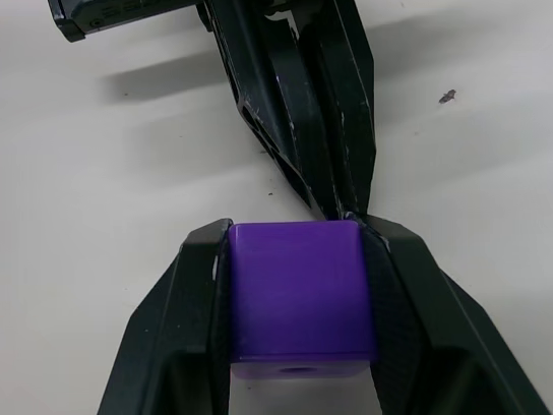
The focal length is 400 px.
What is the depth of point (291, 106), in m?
0.094
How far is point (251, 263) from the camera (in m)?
0.080
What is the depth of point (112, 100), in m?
0.137
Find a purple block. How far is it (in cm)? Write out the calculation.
Pixel: (300, 294)
Endpoints: (232, 300), (368, 298)
Size in the image = √((368 − 232)² + (300 − 298)²) = 136 px
Actual size ≈ 2.6 cm
Depth = focal length × actual size / size in the image = 400 × 2.6 / 136 = 7.6 cm
